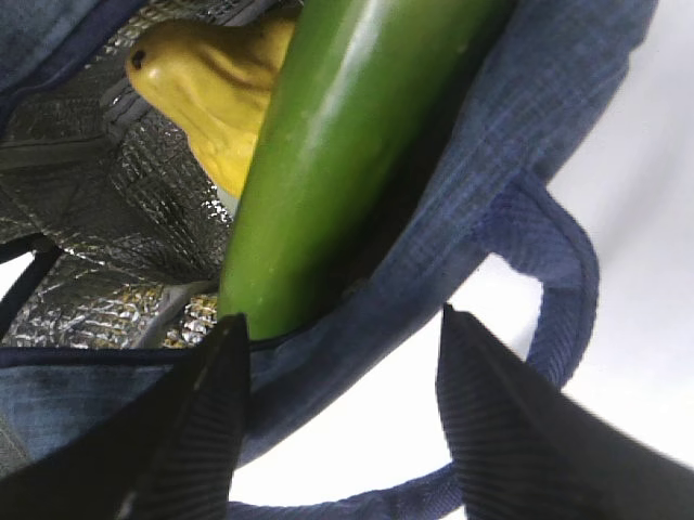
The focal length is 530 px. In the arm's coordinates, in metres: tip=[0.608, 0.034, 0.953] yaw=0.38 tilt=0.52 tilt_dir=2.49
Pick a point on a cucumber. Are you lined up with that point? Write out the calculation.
Cucumber: pixel (326, 163)
Where the gripper would land: (355, 343)
Gap right in the picture ≈ -0.006 m
Gap up in the picture ≈ 0.044 m
Picture right, in the arm's axes = (cos(yaw), sin(yaw)) = (cos(0.38), sin(0.38)) = (0.929, 0.371)
Picture up, in the arm's axes = (-sin(yaw), cos(yaw)) = (-0.371, 0.929)
Move = gap right × picture right + gap up × picture up = -0.006 × (0.929, 0.371) + 0.044 × (-0.371, 0.929) = (-0.022, 0.039) m
Target = tip + move = (0.608, 0.034) + (-0.022, 0.039) = (0.586, 0.073) m
Distance to move = √((-0.022)² + 0.039²) = 0.045 m
Lined up (within 0.02 m)? 0.045 ≥ 0.02, so no
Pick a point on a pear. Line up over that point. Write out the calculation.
Pear: pixel (222, 91)
Where the gripper would land: (355, 343)
Gap right in the picture ≈ -0.042 m
Gap up in the picture ≈ 0.068 m
Picture right, in the arm's axes = (cos(yaw), sin(yaw)) = (cos(0.38), sin(0.38)) = (0.929, 0.371)
Picture up, in the arm's axes = (-sin(yaw), cos(yaw)) = (-0.371, 0.929)
Move = gap right × picture right + gap up × picture up = -0.042 × (0.929, 0.371) + 0.068 × (-0.371, 0.929) = (-0.064, 0.048) m
Target = tip + move = (0.608, 0.034) + (-0.064, 0.048) = (0.544, 0.082) m
Distance to move = √((-0.064)² + 0.048²) = 0.080 m
Already lined up (within 0.02 m)? 0.080 ≥ 0.02, so no
